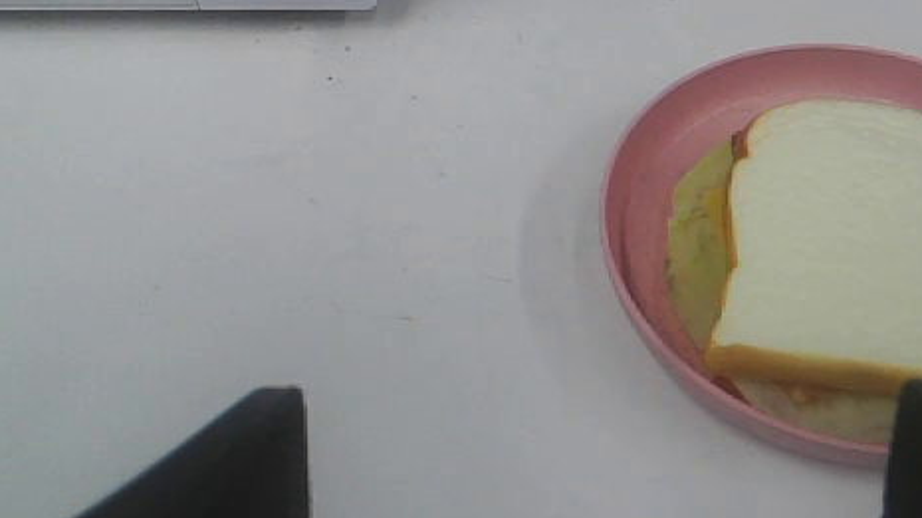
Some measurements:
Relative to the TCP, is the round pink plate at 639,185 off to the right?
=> Yes.
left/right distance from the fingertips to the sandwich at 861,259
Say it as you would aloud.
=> Right four inches.
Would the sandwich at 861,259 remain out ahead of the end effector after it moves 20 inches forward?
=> No.
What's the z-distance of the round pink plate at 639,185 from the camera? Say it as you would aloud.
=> Seventeen inches.
